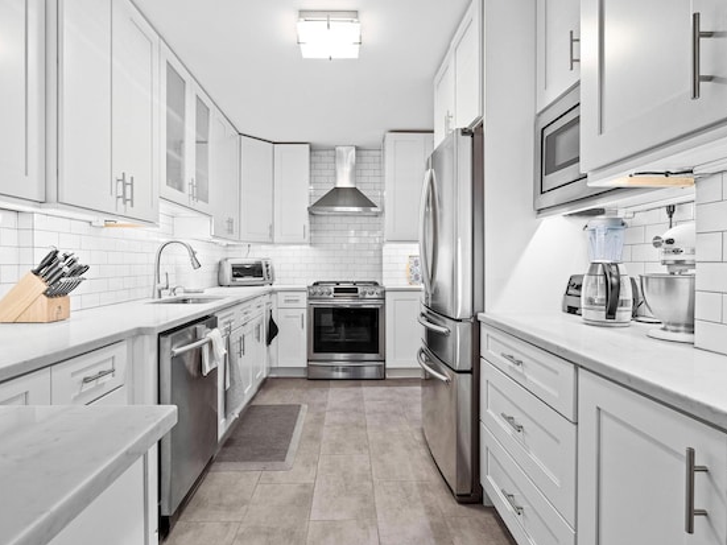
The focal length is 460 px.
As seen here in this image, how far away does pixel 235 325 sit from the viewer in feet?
9.89

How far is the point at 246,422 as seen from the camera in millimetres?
3238

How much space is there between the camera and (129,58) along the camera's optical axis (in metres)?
2.25

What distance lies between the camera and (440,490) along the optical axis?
2281 mm

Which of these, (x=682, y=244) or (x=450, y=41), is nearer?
(x=682, y=244)

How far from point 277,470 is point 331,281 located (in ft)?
8.87

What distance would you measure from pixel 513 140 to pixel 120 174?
187 centimetres

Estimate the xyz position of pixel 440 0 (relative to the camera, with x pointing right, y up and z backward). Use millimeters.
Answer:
(381, 1357, -2307)

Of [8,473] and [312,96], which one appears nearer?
[8,473]

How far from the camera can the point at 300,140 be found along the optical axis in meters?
4.80

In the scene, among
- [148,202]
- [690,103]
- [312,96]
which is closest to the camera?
[690,103]

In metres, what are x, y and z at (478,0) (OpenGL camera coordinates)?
(0.55, 1.31, -2.23)

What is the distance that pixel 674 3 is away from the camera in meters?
1.13

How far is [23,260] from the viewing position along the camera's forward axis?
6.38 feet

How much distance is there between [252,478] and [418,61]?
2.67 meters

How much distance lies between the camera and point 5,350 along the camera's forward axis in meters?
1.26

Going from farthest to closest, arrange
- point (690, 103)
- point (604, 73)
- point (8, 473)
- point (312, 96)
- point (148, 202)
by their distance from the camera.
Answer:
point (312, 96) > point (148, 202) > point (604, 73) > point (690, 103) > point (8, 473)

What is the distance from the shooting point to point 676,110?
3.60ft

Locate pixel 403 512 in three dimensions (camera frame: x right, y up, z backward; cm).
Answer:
(18, -108, -207)

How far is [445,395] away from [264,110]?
282 centimetres

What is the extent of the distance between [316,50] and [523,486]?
242 centimetres

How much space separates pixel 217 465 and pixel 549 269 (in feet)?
6.70
